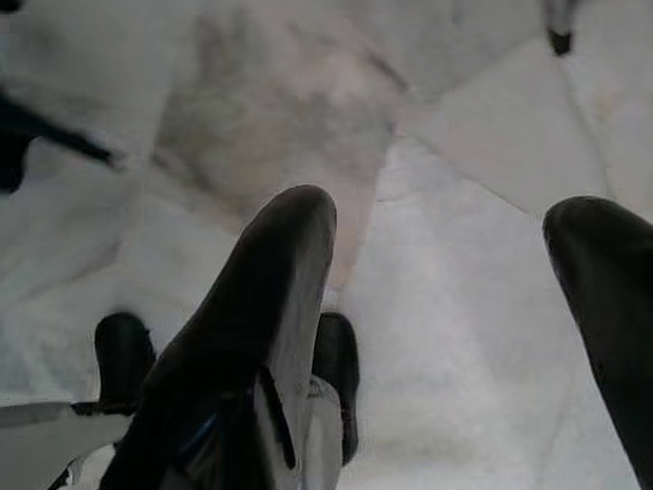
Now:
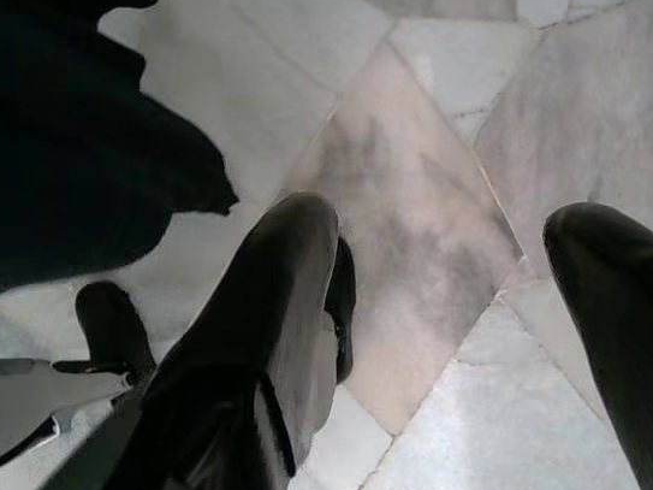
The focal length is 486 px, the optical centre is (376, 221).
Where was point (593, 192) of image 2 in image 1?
[456, 10]
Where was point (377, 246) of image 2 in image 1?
[273, 119]
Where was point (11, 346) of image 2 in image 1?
out of view
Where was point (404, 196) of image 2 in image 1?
[285, 66]
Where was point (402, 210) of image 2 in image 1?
[286, 79]
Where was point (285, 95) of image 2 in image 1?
[150, 9]
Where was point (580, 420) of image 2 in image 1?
[508, 221]
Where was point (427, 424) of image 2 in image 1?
[369, 270]
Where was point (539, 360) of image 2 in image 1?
[453, 177]
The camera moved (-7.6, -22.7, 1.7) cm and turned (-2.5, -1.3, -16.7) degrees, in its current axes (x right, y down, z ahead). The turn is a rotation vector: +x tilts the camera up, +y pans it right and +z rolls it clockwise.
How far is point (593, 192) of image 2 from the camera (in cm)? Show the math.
Same point in image 1: (456, 10)
Lens distortion: small
With the camera's turn undone = (456, 10) rotated by (2.5, 1.3, 16.7) degrees = (531, 18)
Parallax in y = 18 - 192 = -174 px
Pixels from centre = 18 - 221 = -203 px
Depth = (focal length · move down - pixels from centre · move ahead) / parallax = (486 · (-22.7) - (-203) · 1.7) / (-174) = (-11032.2 - (-345.1)) / (-174) = -10687.1 / (-174) = 61.4 cm
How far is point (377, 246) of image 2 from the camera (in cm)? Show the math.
Same point in image 1: (273, 119)
Lens distortion: small
With the camera's turn undone = (273, 119) rotated by (2.5, 1.3, 16.7) degrees = (320, 73)
Parallax in y = 73 - 246 = -173 px
Pixels from centre = 73 - 221 = -148 px
Depth = (focal length · move down - pixels from centre · move ahead) / parallax = (486 · (-22.7) - (-148) · 1.7) / (-173) = (-11032.2 - (-251.6)) / (-173) = -10780.6 / (-173) = 62.3 cm
